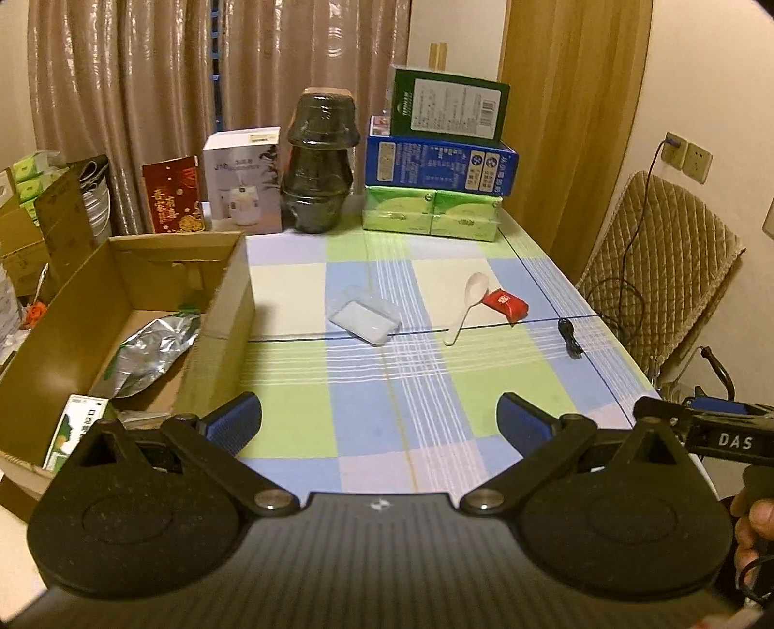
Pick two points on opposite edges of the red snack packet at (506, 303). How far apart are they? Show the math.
Real size ≈ 6.4 cm
Opposite edges: (490, 292), (524, 317)
Apparent size = sqrt((524 - 490)^2 + (317 - 292)^2) = 42 px
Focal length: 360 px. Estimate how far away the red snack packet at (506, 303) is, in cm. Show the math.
Distance from the camera = focal length * real size / apparent size = 360 * 6.4 / 42 = 54.9 cm
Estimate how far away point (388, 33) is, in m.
1.18
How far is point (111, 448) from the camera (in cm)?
7.2
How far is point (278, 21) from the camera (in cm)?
105.7
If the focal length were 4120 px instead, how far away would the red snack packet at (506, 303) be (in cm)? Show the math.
Distance from the camera = focal length * real size / apparent size = 4120 * 6.4 / 42 = 627.8 cm
